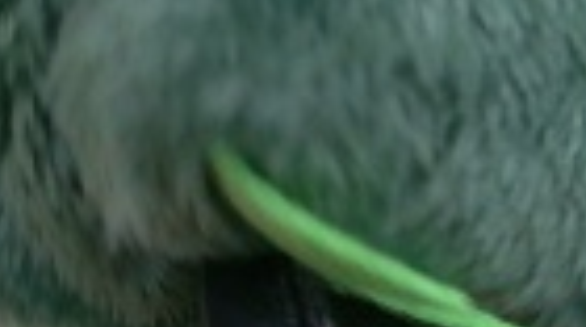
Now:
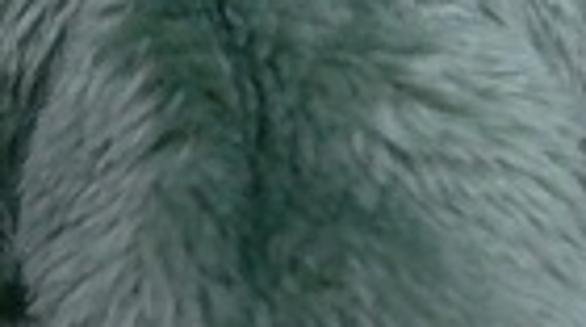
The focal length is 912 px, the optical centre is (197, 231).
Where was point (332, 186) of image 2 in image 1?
moved
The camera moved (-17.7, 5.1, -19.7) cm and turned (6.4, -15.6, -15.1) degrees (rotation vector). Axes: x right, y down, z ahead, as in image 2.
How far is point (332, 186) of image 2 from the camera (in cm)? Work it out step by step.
Same point in image 1: it moved, so can't triangulate
Depth by eye ~ 7.0 cm
